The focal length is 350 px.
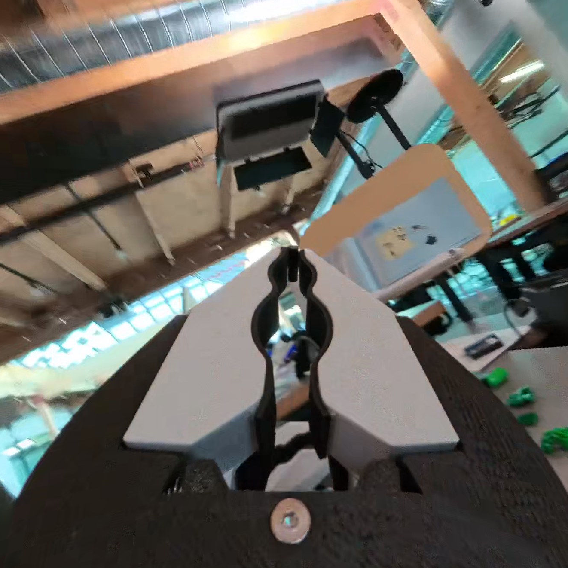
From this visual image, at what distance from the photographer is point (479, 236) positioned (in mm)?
559

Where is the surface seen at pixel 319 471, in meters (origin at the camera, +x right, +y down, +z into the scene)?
(0.022, 0.111, 0.205)

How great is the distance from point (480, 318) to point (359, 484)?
32.91 inches

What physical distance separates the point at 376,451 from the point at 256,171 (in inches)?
38.31

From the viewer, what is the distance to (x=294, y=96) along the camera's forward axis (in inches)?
31.57

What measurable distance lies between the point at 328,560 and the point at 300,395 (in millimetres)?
726

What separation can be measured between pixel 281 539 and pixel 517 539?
0.035 m

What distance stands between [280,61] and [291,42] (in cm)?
20.2

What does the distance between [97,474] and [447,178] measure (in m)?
0.665

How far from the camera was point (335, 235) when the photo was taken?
0.720 m

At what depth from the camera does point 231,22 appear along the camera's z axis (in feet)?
6.711

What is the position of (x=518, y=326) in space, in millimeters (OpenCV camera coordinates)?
(395, 71, 565)

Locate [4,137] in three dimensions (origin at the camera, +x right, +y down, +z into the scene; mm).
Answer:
(-1669, -886, 2133)

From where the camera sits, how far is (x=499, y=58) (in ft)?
11.898

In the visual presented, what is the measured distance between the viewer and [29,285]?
5.125 meters

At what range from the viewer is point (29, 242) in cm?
387.1

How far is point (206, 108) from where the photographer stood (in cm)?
245.4

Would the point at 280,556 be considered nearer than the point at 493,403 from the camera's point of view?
Yes

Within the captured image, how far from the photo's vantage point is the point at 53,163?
7.049 ft
